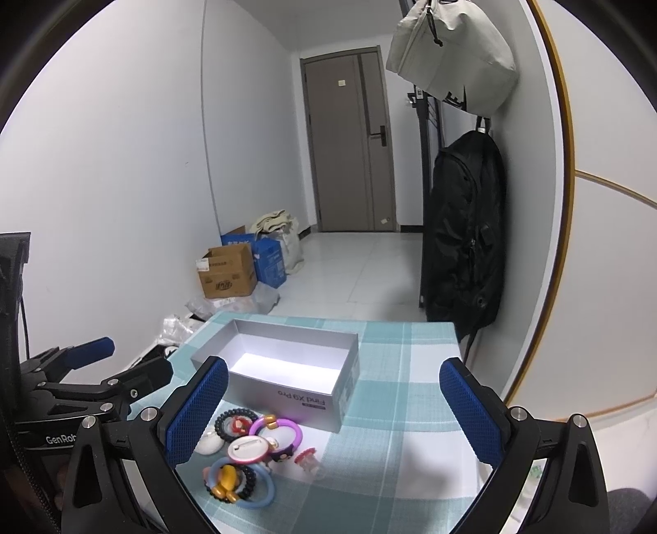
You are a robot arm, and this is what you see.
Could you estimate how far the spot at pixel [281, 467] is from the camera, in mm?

Approx. 192 mm

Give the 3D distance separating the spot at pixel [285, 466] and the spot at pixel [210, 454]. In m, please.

Approx. 0.085 m

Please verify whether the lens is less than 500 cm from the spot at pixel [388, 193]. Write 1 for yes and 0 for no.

1

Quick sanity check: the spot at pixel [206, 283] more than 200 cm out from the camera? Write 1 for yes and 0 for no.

0

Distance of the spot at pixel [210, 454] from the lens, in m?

Approx. 0.198 m

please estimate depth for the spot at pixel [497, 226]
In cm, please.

Approx. 39.8 cm

